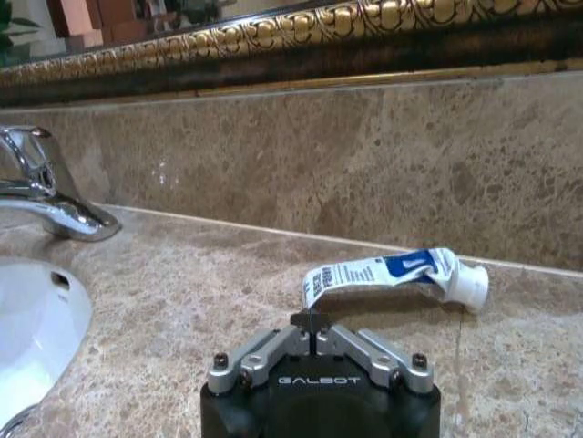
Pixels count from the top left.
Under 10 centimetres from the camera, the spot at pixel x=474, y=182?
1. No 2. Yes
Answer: 1
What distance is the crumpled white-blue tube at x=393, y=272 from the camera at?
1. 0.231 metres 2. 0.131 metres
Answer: 1
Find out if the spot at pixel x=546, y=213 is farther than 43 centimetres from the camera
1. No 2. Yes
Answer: 1
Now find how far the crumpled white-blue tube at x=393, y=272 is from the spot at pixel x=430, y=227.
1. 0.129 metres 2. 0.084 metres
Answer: 2
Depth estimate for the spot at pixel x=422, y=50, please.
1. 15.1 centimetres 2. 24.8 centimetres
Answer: 2
